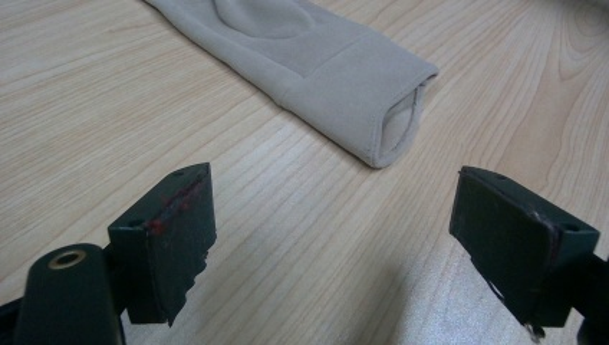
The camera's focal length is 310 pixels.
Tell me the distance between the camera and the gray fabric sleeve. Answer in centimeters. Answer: 17.2
